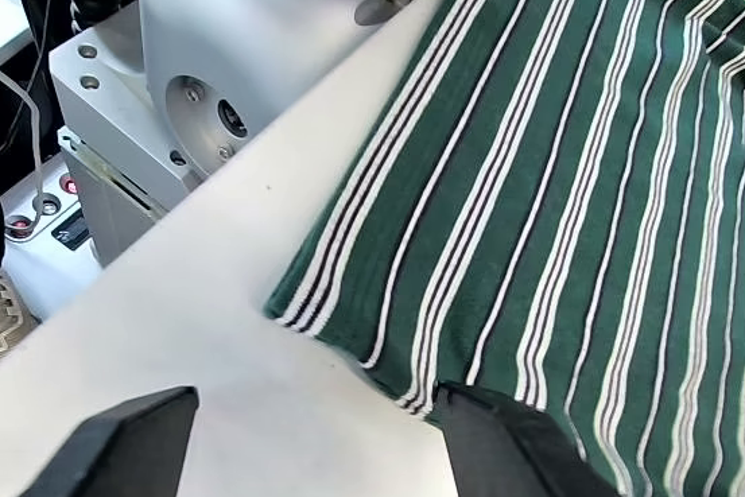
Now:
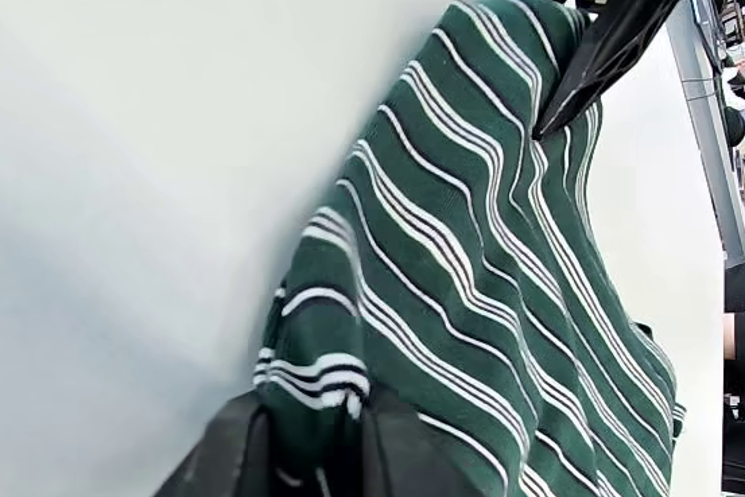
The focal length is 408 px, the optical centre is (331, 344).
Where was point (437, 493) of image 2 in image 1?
on the gripper
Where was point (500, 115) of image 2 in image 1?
moved
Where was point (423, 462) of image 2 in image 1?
on the gripper
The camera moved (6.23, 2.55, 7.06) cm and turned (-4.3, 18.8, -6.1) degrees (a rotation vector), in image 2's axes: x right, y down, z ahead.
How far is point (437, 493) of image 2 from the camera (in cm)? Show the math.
Match in image 1: it moves with the camera, so can't triangulate
Depth by eye: about 6.2 cm
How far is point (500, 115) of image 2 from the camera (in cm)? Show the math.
Match in image 1: it moved, so can't triangulate
Depth by eye: about 14.5 cm
